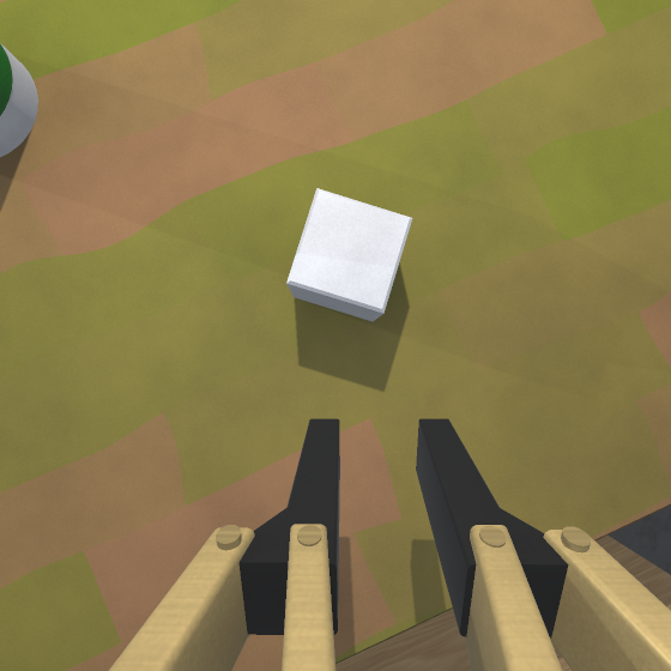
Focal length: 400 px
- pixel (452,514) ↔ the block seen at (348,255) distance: 9.2 centimeters
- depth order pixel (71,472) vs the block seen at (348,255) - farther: pixel (71,472)
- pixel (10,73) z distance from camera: 16.5 centimeters
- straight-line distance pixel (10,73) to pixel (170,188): 7.4 centimeters
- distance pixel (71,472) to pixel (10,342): 6.3 centimeters
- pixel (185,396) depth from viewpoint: 17.6 centimeters
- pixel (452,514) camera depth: 8.3 centimeters
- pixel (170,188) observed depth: 18.1 centimeters
